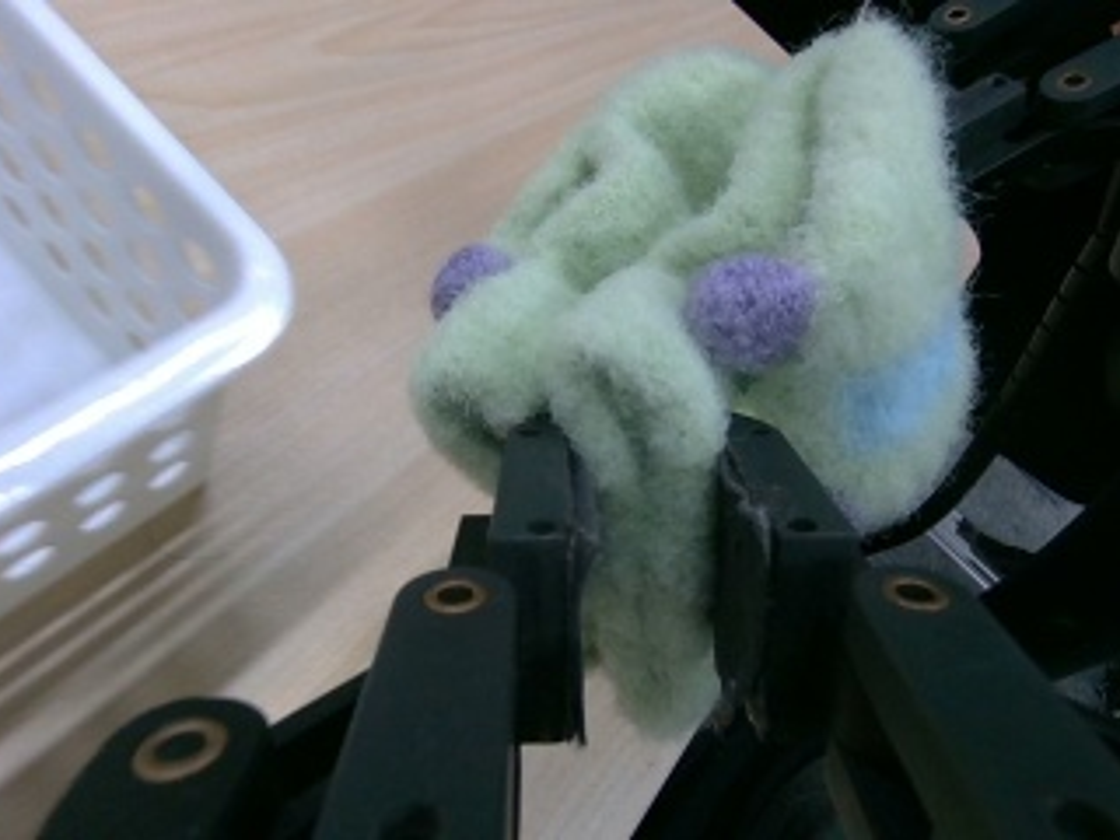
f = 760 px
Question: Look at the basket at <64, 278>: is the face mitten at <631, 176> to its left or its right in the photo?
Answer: right

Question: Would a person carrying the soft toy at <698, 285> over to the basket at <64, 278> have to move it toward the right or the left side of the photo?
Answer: left

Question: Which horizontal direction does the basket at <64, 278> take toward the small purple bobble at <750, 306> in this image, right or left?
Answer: right

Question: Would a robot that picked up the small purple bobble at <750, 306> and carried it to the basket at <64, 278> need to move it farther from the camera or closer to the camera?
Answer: farther

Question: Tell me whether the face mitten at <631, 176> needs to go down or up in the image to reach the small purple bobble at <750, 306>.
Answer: down

